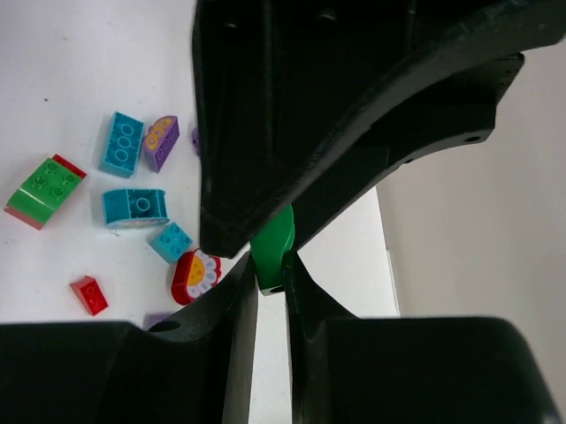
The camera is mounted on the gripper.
Q1. Suppose the frame gets spun around a half turn. Would the green lego at x=274, y=240 then be to the left or right of the green brick at x=44, y=192?
A1. Left

Q2. To switch this shot from landscape to portrait, suppose you rotate it a quarter turn to the left, counterclockwise. Would the purple brick at x=162, y=136 then sit below or above the green lego at x=274, y=240?
A2. Below

Q3. Suppose a detector swapped the horizontal pixel positions of the purple brick at x=162, y=136 and the green brick at x=44, y=192, with x growing rightward. Would the x-value it gives the purple brick at x=162, y=136 be too large or too small?
A3. Too small

Q4. If the green brick at x=44, y=192 and the green lego at x=274, y=240 were lined up directly in front of the lens without changing how far each is from it, which would be at least partly hidden, the green brick at x=44, y=192 or the green lego at x=274, y=240?
A4. The green brick

